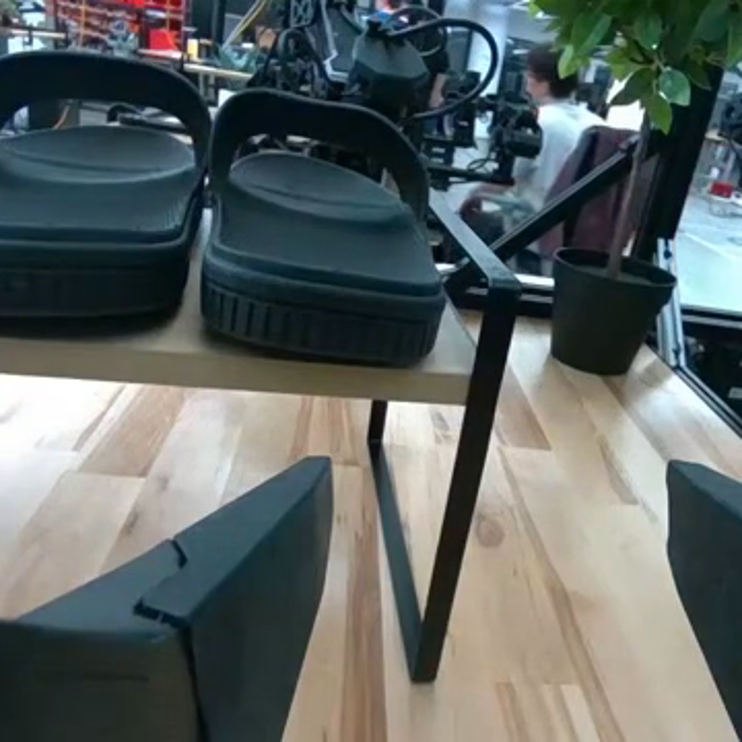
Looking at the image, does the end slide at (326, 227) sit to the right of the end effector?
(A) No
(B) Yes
A
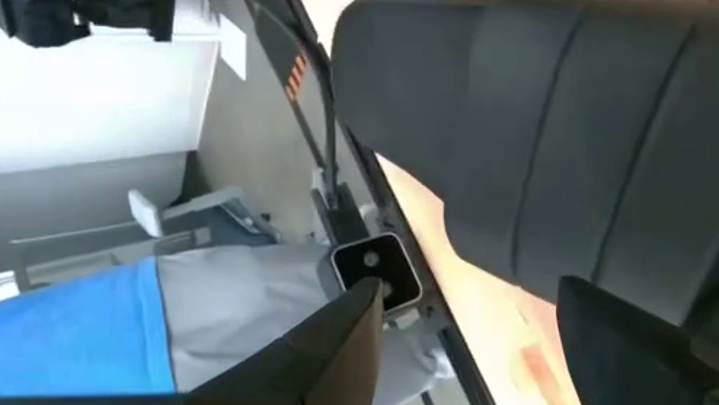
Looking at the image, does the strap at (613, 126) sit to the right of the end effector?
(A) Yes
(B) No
A
